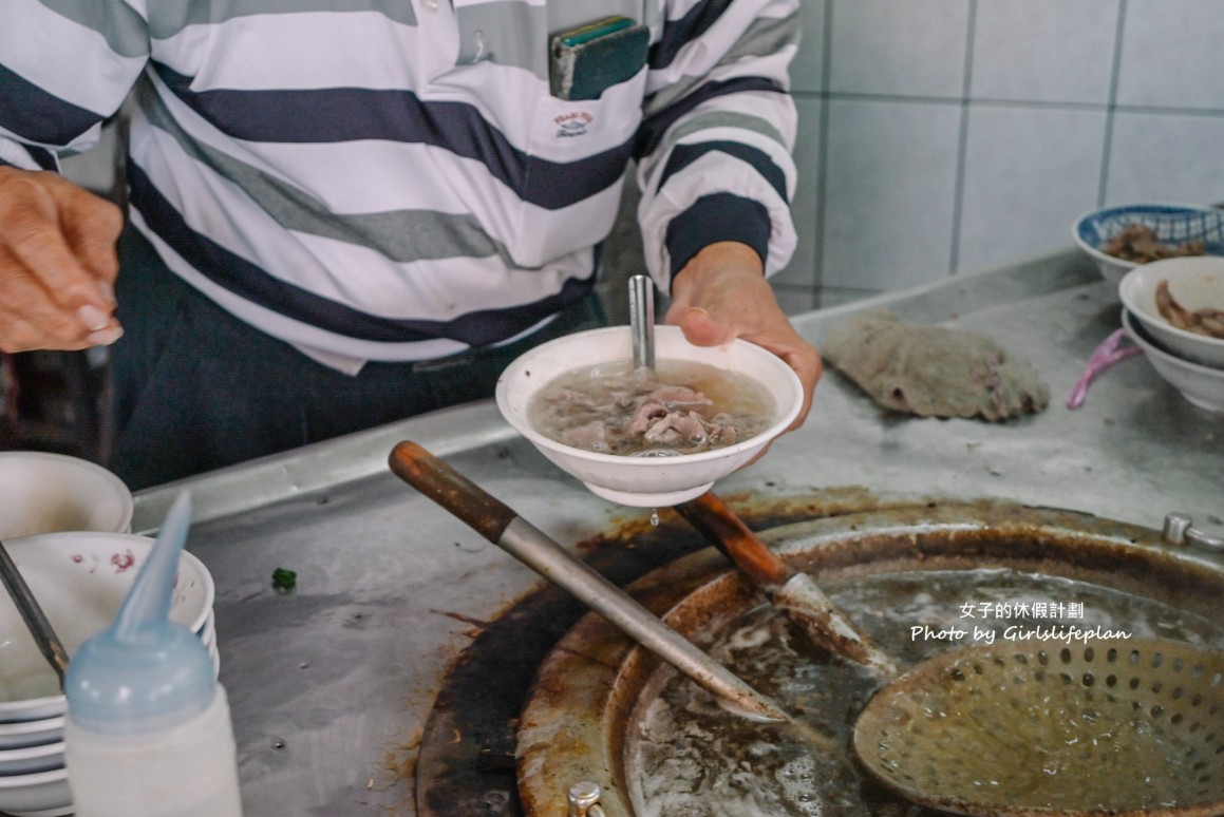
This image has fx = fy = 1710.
Q: From where this photo was taken, how far away is the metal spoon in bowl at column 641, row 322? Use a full sentence.
A: From the viewpoint of this photo, the metal spoon in bowl at column 641, row 322 is 97.1 centimeters away.
Q: When you look at this picture and think about how far things are from the camera, which would you say is nearer, the blue bottle cap at column 145, row 652 or the long metal handle at column 575, row 577? Use a full sentence.
A: Of the blue bottle cap at column 145, row 652 and the long metal handle at column 575, row 577, the one in front from the camera's view is the blue bottle cap.
Q: how far away is the white ceramic bowl at column 629, row 469 from the camera in this shot
Use a full sentence.
A: In camera coordinates, the white ceramic bowl at column 629, row 469 has a depth of 86.0 centimeters.
Q: Of point column 88, row 371 and the bowl of cooked meat at column 648, row 410, which lies nearer to the camera? Use a full sentence.
A: Measured from the camera, the closer of point column 88, row 371 and the bowl of cooked meat at column 648, row 410 is the bowl of cooked meat at column 648, row 410.
